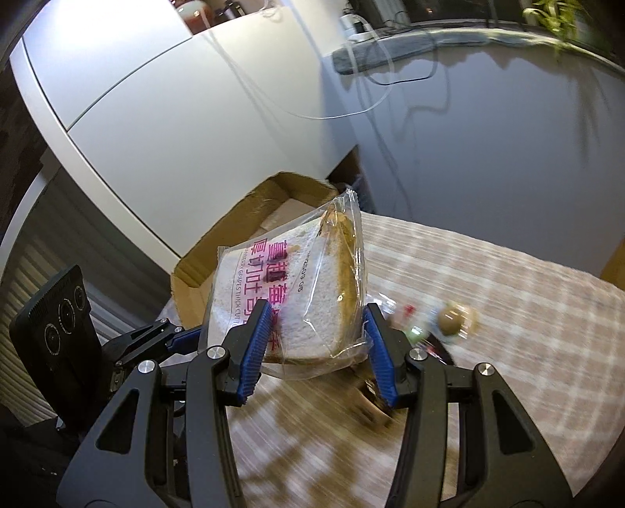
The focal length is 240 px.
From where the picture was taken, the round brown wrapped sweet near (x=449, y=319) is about 19 centimeters away.
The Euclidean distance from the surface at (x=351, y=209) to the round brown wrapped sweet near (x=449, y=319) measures 15 centimeters.
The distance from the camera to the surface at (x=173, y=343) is 15 centimeters.
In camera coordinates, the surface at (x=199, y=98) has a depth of 38 centimeters.
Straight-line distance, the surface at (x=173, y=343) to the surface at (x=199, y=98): 45 centimeters.
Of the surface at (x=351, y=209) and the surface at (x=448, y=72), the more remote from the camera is the surface at (x=448, y=72).
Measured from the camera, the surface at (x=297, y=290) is 12 centimeters away.
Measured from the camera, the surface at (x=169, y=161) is 38 centimeters away.
